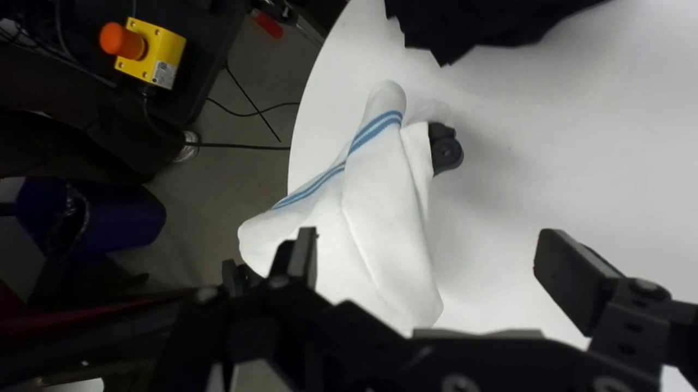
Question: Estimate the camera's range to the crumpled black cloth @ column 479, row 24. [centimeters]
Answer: About 51.1 cm.

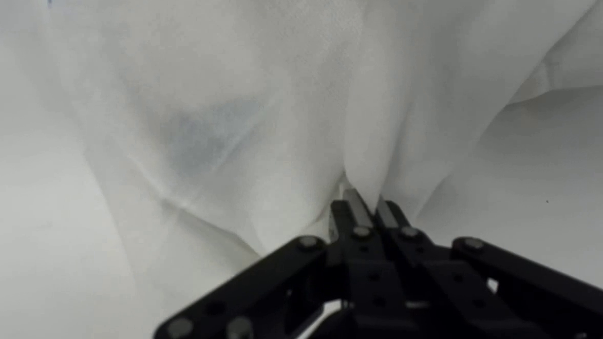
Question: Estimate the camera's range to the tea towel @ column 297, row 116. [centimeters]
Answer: About 18.3 cm.

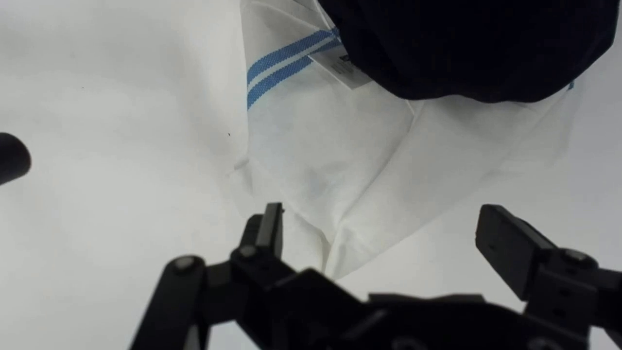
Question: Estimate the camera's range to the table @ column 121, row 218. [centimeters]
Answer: About 40.5 cm.

